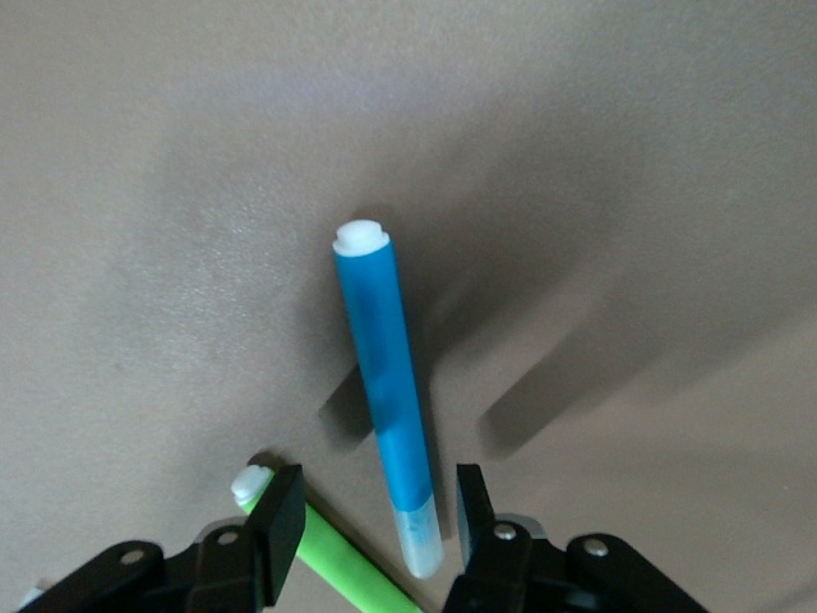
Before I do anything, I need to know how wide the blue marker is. 15 millimeters
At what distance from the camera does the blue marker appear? 138 millimeters
